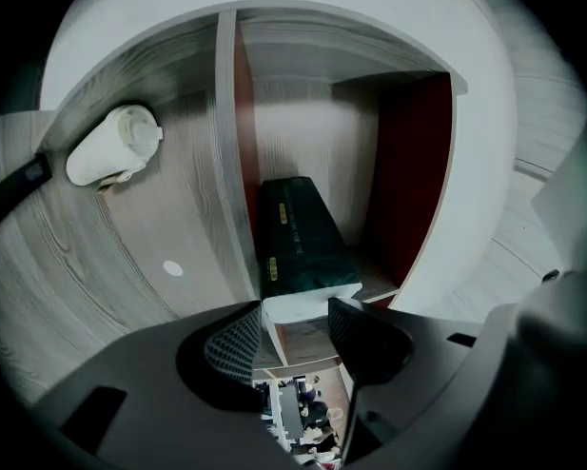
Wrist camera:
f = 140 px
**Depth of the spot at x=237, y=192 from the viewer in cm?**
around 9.4 centimeters

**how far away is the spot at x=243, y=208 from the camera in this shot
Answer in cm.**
around 10.1 centimeters

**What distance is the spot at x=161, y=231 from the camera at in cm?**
around 22.2 centimeters

